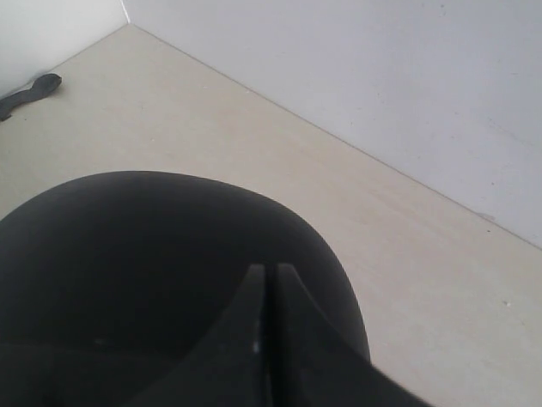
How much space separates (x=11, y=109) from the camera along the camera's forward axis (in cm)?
74.6

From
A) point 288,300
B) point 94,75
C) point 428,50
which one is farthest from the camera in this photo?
point 94,75

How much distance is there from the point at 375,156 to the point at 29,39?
2.051 ft

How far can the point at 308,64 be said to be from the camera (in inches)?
23.02

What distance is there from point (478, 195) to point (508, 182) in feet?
0.16

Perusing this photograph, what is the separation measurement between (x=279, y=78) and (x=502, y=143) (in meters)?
0.33

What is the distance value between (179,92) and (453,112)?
0.46 metres

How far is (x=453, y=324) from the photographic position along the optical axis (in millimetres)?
485

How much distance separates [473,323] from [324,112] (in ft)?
1.12

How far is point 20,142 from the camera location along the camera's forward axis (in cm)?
70.8

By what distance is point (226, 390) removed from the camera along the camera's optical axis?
6.4cm

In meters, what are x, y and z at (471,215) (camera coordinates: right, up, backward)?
(0.261, -0.015, -0.555)

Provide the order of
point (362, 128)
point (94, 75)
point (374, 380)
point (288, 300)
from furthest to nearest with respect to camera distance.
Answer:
point (94, 75)
point (362, 128)
point (288, 300)
point (374, 380)

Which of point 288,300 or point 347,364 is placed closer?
point 347,364

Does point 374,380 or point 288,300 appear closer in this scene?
point 374,380

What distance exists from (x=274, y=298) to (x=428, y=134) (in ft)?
1.59

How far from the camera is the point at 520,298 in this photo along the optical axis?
49.4 cm

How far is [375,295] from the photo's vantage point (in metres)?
0.51

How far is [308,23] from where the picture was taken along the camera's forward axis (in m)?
0.53

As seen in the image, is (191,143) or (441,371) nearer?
(441,371)

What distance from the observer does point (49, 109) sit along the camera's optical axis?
29.36 inches

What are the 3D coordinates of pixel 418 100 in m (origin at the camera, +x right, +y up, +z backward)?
(0.176, 0.123, -0.502)

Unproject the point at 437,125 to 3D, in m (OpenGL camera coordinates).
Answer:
(0.201, 0.094, -0.510)
